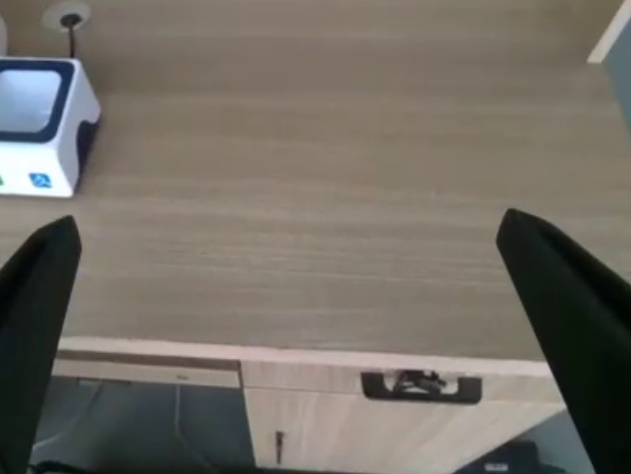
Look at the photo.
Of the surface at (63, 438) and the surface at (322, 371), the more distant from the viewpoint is the surface at (63, 438).
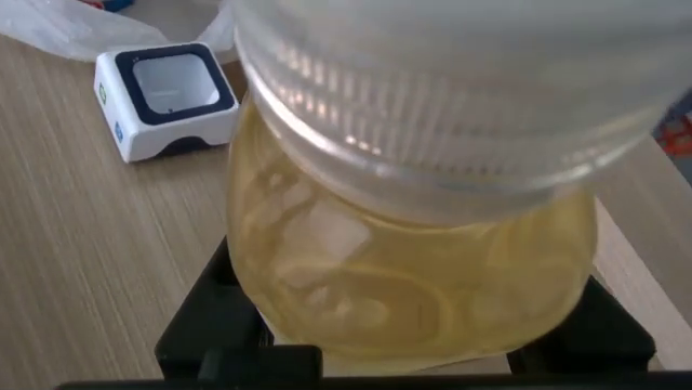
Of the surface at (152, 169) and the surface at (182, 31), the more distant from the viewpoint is the surface at (182, 31).
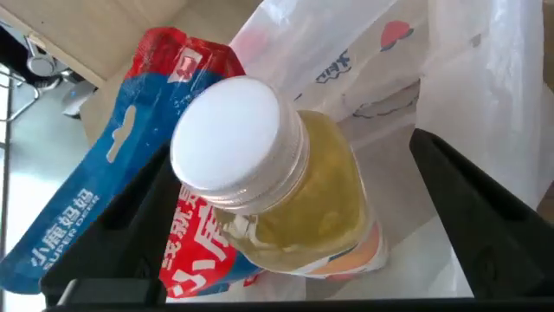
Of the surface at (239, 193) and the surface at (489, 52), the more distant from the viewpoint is the surface at (489, 52).
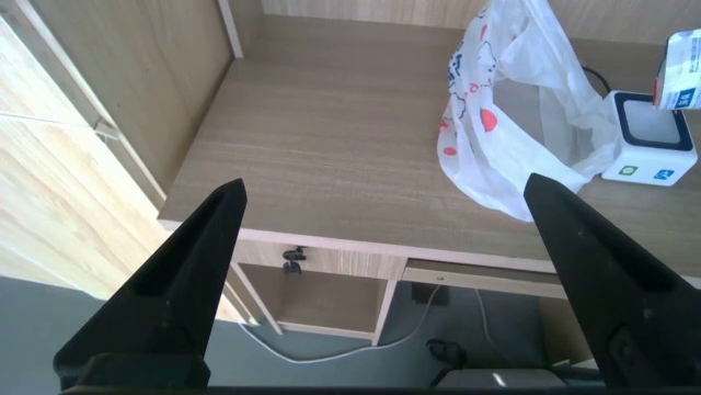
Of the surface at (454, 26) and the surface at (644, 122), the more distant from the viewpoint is the surface at (454, 26).
